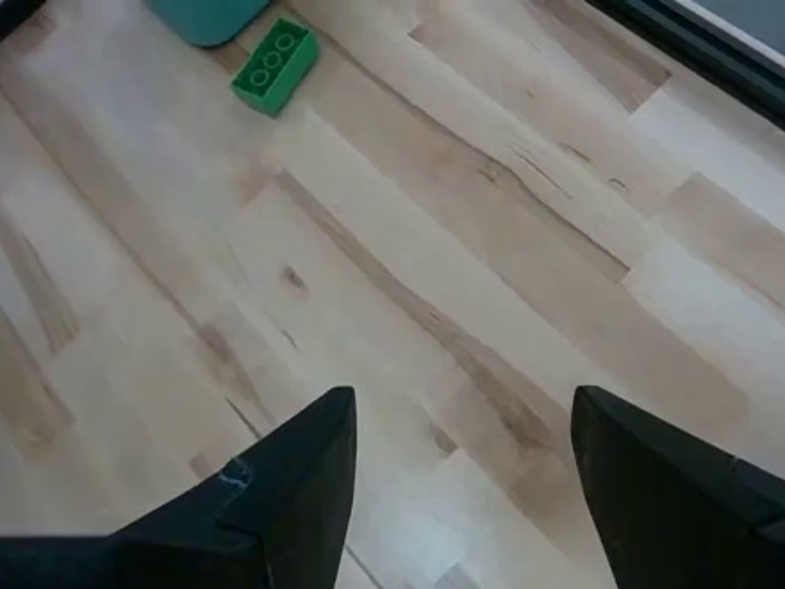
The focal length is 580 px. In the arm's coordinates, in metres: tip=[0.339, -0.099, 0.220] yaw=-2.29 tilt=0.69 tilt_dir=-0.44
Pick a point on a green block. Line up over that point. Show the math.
Green block: at (280, 61)
Going straight down, the gripper lands at: (537, 469)
Offset right in the picture ≈ -0.160 m
Offset up in the picture ≈ 0.278 m
Picture right, in the arm's axes = (cos(yaw), sin(yaw)) = (cos(-2.29), sin(-2.29)) = (-0.659, -0.752)
Picture up, in the arm's axes = (-sin(yaw), cos(yaw)) = (0.752, -0.659)
Move = offset right × picture right + offset up × picture up = -0.160 × (-0.659, -0.752) + 0.278 × (0.752, -0.659) = (0.314, -0.063) m
New position = tip + move = (0.339, -0.099) + (0.314, -0.063) = (0.653, -0.162) m
Distance to move = √(0.314² + (-0.063)²) = 0.320 m
Lined up before moving (within 0.02 m)? 0.320 ≥ 0.02, so no
